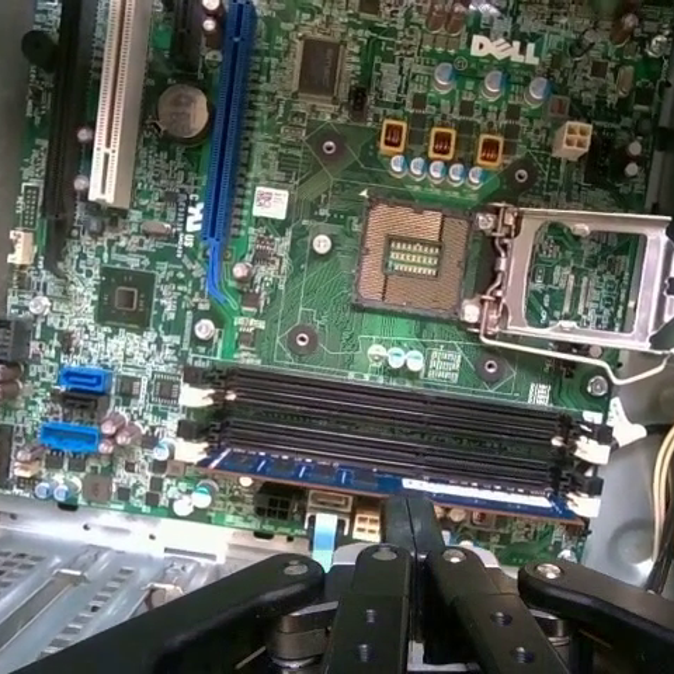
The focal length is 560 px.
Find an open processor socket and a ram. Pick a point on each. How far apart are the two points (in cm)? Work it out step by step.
Open processor socket: pixel (409, 259), depth ≈ 21.7 cm
Ram: pixel (284, 468), depth ≈ 20.5 cm
Gap in the image plane ≈ 9.2 cm
Depth gap = 21.7 - 20.5 = 1.2 cm
Total distance = √(gap in the image plane² + depth gap²) = √(9.2² + 1.2²) = 9.3 cm
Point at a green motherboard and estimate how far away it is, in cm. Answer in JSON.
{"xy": [298, 301], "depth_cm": 22.0}
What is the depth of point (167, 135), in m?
0.211
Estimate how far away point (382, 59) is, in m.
0.212
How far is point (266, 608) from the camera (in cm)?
9.7
